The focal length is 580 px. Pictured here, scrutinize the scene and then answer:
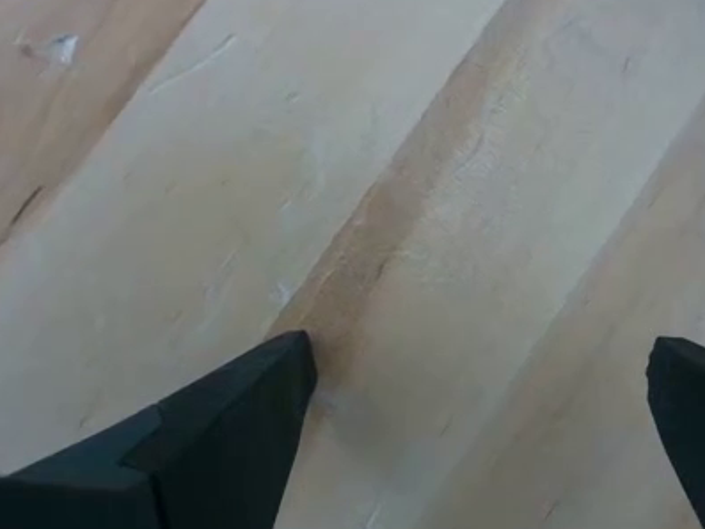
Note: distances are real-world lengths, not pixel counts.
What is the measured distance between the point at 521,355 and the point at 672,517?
0.052m

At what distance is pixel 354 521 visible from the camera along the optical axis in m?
0.116

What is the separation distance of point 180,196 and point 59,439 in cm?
4.9

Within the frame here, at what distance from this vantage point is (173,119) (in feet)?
0.356

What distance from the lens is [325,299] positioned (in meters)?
0.112

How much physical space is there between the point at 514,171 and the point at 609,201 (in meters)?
0.022

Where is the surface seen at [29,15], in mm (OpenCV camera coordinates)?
(-55, -43, 106)

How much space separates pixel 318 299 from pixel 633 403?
71mm

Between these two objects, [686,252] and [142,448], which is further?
[686,252]

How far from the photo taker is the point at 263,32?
0.108 m

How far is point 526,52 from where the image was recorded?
0.364 ft

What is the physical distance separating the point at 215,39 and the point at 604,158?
0.260 feet

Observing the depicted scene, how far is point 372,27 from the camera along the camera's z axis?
109 millimetres

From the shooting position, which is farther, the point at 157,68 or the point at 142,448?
the point at 157,68

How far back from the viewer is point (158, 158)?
109mm

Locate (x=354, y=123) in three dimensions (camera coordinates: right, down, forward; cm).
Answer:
(0.1, -2.7, 11.0)

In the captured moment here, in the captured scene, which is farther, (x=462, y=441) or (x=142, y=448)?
(x=462, y=441)

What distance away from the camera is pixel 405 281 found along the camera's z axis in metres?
0.113

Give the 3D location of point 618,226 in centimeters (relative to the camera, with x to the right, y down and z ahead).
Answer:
(5.6, -0.8, 11.4)

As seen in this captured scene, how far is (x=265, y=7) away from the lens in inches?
4.24

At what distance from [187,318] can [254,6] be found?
0.193 feet
